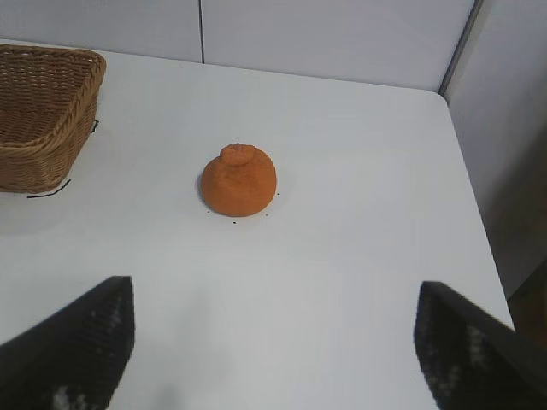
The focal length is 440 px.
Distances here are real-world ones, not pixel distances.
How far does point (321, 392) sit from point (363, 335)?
0.211ft

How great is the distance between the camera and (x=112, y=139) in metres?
0.565

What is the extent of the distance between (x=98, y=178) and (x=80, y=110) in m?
0.078

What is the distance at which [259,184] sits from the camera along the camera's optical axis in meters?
0.460

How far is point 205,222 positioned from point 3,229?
202 mm

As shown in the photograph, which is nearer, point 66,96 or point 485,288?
point 485,288

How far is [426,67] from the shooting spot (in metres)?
0.671

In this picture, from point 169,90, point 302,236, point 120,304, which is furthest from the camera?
point 169,90

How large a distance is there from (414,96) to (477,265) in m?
0.322

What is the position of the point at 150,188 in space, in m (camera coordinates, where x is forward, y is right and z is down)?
(0.504, -0.144, -0.008)

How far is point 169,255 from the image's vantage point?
43.7 centimetres

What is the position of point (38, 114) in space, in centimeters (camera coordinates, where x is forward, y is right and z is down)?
(57.3, -30.7, -10.6)

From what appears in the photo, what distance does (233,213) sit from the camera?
47.1 cm

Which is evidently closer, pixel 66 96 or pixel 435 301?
pixel 435 301

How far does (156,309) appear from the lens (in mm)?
393

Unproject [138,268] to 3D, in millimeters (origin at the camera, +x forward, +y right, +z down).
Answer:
(424, -133, 71)

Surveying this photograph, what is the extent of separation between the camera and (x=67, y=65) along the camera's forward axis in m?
0.547

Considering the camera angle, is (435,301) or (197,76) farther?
(197,76)

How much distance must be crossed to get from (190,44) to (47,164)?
0.324 m

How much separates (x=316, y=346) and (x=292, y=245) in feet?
0.364

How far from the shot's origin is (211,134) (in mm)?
584

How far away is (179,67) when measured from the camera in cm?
70.7

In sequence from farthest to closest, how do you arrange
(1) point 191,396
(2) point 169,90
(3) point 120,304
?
(2) point 169,90 → (1) point 191,396 → (3) point 120,304
